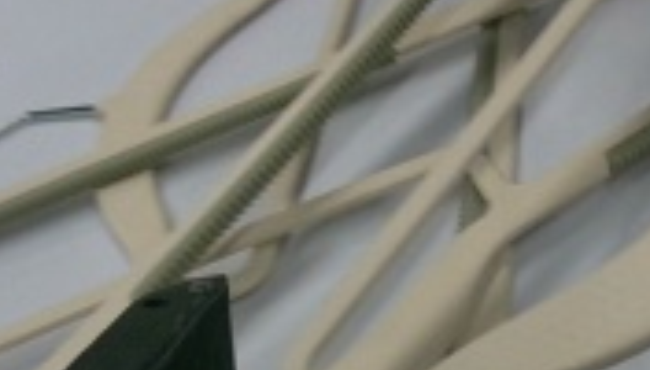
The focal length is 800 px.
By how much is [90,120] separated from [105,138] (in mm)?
18

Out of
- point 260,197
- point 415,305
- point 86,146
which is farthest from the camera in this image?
point 86,146

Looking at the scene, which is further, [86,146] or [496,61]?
[86,146]

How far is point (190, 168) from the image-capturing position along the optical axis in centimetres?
24.0

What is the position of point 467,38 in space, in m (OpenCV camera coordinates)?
(0.045, -0.045, 0.251)

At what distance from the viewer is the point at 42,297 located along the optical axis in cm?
21.8

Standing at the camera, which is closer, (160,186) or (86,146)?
(160,186)

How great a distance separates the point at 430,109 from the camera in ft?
0.76

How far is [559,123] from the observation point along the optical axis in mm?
214

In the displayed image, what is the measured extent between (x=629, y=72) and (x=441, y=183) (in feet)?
0.22

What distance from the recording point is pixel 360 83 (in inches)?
9.70

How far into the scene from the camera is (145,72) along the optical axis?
27.9cm

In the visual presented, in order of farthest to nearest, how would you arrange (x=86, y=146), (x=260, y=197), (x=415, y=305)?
1. (x=86, y=146)
2. (x=260, y=197)
3. (x=415, y=305)

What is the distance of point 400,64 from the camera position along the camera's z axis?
0.25 meters

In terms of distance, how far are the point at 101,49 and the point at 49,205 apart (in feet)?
0.27

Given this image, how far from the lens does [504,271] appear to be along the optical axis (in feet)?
0.59

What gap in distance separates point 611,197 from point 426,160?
5.0 centimetres

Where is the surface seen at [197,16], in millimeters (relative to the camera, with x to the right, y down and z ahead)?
(-43, -58, 297)

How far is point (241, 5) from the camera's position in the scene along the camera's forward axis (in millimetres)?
295

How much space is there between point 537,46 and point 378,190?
6.6 centimetres

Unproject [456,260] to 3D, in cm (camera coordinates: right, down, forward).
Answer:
(3.1, 1.7, 18.3)

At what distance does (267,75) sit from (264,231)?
70 millimetres
